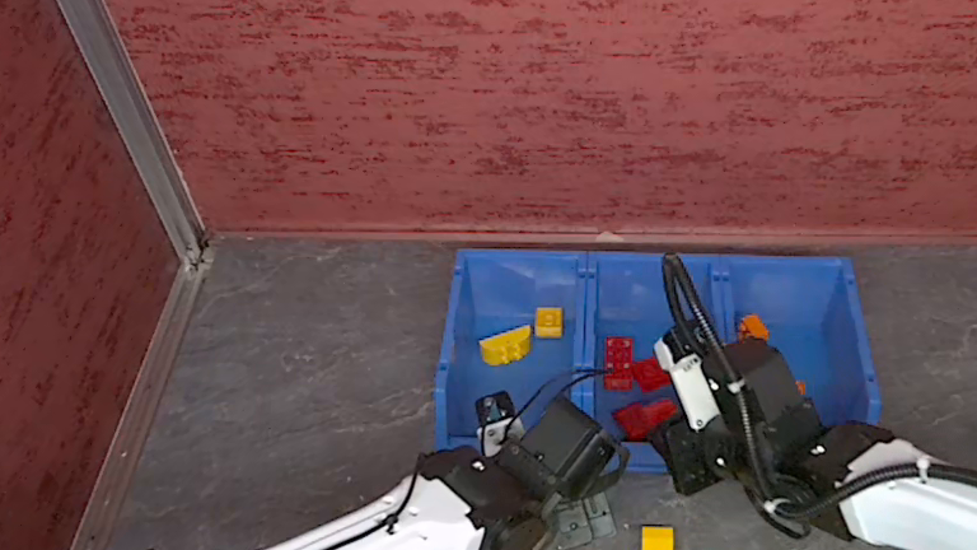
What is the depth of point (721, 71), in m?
1.056
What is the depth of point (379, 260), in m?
1.220
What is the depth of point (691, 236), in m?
1.270
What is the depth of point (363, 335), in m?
1.139
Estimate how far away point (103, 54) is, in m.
1.026
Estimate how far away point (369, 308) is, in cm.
117.3
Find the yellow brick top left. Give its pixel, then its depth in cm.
(496, 350), 109.5 cm
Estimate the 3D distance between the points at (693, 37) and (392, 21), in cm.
33.3
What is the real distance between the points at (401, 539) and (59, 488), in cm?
63.7
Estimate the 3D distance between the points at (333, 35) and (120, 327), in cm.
43.9
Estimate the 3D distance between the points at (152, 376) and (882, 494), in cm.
92.3
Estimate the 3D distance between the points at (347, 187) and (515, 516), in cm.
72.4
